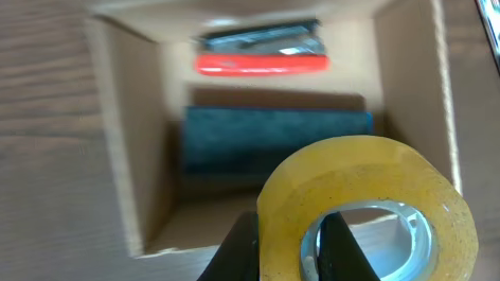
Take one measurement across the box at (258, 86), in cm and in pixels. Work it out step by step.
Physical size: about 19.3 cm
Edges: (100, 86), (449, 86)
Size in the image = 449 - 100 = 349 px
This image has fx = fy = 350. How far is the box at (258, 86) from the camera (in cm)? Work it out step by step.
Depth = focal length * physical size / size in the image = 350 * 19.3 / 349 = 19.4 cm
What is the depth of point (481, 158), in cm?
30.3
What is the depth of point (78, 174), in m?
0.281
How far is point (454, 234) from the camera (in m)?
0.093
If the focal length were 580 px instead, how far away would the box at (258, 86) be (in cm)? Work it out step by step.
Depth = focal length * physical size / size in the image = 580 * 19.3 / 349 = 32.1 cm
